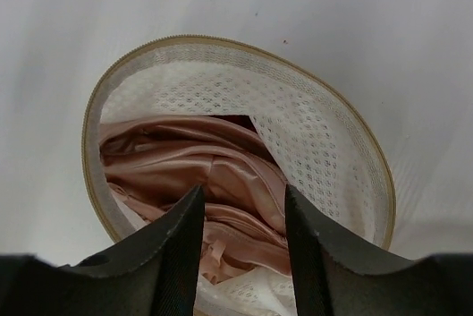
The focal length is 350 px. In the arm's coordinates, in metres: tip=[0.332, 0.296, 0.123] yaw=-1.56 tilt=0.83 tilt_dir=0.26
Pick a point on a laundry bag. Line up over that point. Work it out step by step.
Laundry bag: pixel (321, 136)
Spot straight below the gripper: (264, 179)
Offset right in the image ≈ 0.030 m
Offset up in the image ≈ 0.024 m
Image right, in the arm's axes = (cos(yaw), sin(yaw)) = (cos(-1.56), sin(-1.56)) = (0.011, -1.000)
Image up, in the arm's axes = (-sin(yaw), cos(yaw)) = (1.000, 0.011)
Move = offset right × image right + offset up × image up = 0.030 × (0.011, -1.000) + 0.024 × (1.000, 0.011) = (0.024, -0.030) m
Target = tip + move = (0.332, 0.296) + (0.024, -0.030) = (0.356, 0.266) m
Distance to move = √(0.024² + (-0.030)²) = 0.038 m
Lined up before moving (within 0.02 m)? 0.038 ≥ 0.02, so no
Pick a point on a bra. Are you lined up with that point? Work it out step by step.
Bra: pixel (206, 173)
Spot straight below the gripper: (264, 179)
Offset right in the image ≈ -0.032 m
Offset up in the image ≈ 0.003 m
Image right, in the arm's axes = (cos(yaw), sin(yaw)) = (cos(-1.56), sin(-1.56)) = (0.011, -1.000)
Image up, in the arm's axes = (-sin(yaw), cos(yaw)) = (1.000, 0.011)
Move = offset right × image right + offset up × image up = -0.032 × (0.011, -1.000) + 0.003 × (1.000, 0.011) = (0.003, 0.032) m
Target = tip + move = (0.332, 0.296) + (0.003, 0.032) = (0.335, 0.328) m
Distance to move = √(0.003² + 0.032²) = 0.032 m
Lined up (within 0.02 m)? 0.032 ≥ 0.02, so no
